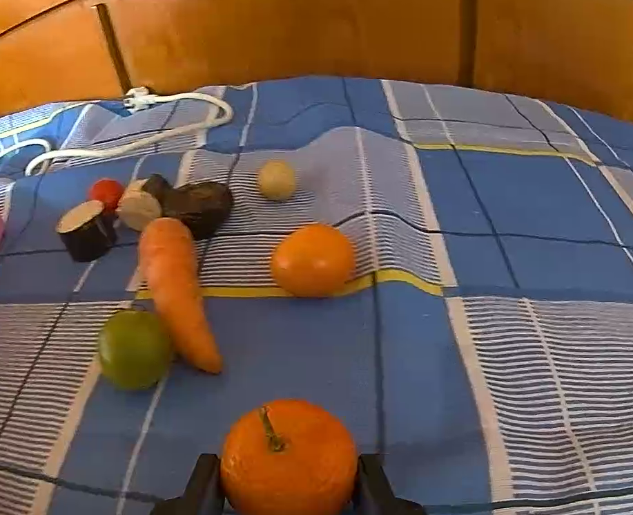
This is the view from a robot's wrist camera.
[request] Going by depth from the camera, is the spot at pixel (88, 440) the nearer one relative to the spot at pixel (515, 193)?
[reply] yes
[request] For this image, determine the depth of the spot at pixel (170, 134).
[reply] about 314 mm
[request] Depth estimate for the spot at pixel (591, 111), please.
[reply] about 398 mm
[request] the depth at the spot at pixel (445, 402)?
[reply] about 148 mm
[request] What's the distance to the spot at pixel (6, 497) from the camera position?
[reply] about 119 mm
